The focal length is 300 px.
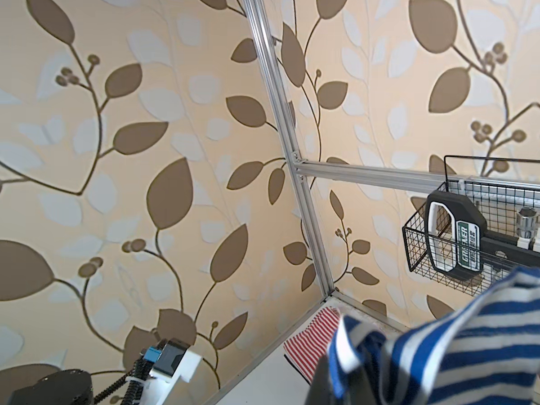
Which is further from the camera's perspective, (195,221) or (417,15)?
(195,221)

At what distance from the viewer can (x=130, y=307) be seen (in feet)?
2.457

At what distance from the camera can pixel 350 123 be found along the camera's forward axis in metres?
0.668

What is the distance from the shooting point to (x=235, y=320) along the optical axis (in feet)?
2.924

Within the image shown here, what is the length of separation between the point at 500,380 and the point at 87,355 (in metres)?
0.812

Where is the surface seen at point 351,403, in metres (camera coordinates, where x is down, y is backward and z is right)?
(0.041, -0.064, 0.018)

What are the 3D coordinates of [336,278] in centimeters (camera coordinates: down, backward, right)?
(23.7, -98.0, 22.9)

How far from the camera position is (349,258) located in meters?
0.875

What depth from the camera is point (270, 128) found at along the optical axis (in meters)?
0.866

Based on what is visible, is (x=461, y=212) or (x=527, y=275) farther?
(x=461, y=212)

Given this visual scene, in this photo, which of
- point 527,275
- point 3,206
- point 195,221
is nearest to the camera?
point 527,275

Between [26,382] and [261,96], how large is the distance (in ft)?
2.405

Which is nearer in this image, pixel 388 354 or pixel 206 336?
pixel 388 354

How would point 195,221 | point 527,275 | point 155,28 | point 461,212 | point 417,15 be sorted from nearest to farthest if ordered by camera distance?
1. point 527,275
2. point 461,212
3. point 417,15
4. point 155,28
5. point 195,221

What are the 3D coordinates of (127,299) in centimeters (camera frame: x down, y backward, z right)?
(19.7, -74.4, -29.7)

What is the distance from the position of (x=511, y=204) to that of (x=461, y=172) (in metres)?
0.099

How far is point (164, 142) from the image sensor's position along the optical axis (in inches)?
28.92

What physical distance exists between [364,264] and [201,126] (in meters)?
0.547

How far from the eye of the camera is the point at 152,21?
0.689 meters

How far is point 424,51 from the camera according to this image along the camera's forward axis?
18.24 inches

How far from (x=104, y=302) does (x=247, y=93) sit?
548 mm

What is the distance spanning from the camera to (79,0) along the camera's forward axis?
62.9 cm

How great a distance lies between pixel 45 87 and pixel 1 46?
0.231ft
